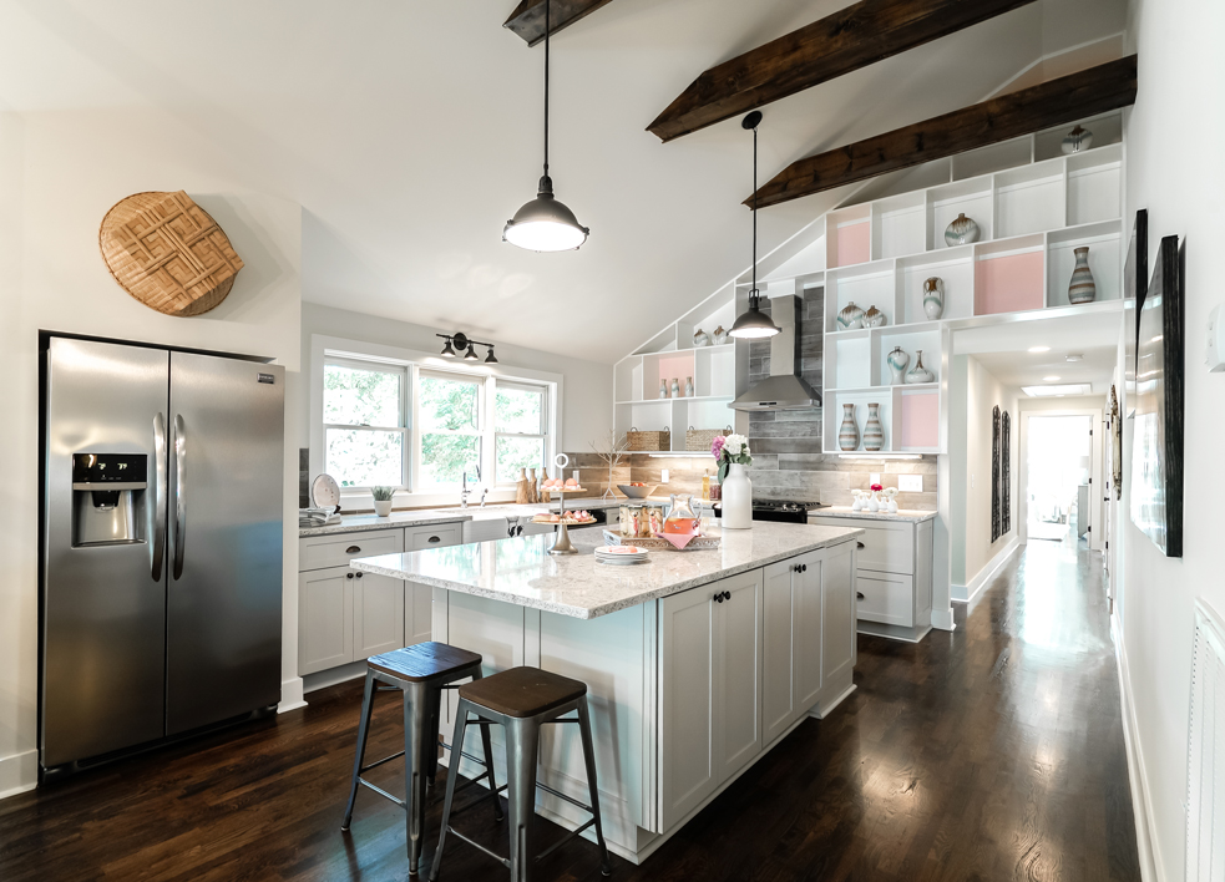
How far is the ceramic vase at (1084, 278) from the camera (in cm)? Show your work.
Endpoints: (1082, 246), (1082, 304)
Actual span ~ 38.9 cm
Span in pixels = 304 - 246 = 58 px
Focal length ~ 640 px
Depth = focal length * actual span / span in pixels = 640 * 38.9 / 58 = 429.2 cm
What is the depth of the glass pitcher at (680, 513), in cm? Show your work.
Endpoints: (680, 494), (680, 534)
Actual span ~ 18.0 cm
Span in pixels = 534 - 494 = 40 px
Depth = focal length * actual span / span in pixels = 640 * 18.0 / 40 = 288.0 cm
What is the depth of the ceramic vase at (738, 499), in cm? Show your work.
Endpoints: (737, 463), (736, 528)
Actual span ~ 36.2 cm
Span in pixels = sqrt((737 - 736)**2 + (528 - 463)**2) = 65 px
Depth = focal length * actual span / span in pixels = 640 * 36.2 / 65 = 356.4 cm
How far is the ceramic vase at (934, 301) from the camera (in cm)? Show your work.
Endpoints: (933, 276), (933, 319)
Actual span ~ 33.5 cm
Span in pixels = 319 - 276 = 43 px
Depth = focal length * actual span / span in pixels = 640 * 33.5 / 43 = 498.6 cm
